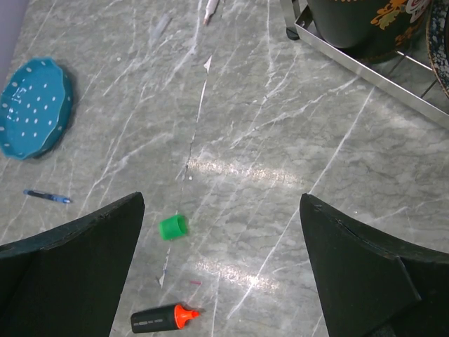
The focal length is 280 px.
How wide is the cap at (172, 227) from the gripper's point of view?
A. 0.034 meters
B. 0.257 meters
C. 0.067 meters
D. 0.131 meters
A.
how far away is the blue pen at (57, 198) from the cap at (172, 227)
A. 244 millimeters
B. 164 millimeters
A.
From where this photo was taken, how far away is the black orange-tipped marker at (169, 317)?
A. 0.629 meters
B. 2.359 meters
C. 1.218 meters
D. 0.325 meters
D.
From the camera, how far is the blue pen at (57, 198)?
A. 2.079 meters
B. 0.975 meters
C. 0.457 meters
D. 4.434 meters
C.
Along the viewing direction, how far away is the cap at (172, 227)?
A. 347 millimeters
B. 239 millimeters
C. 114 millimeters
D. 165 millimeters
A.
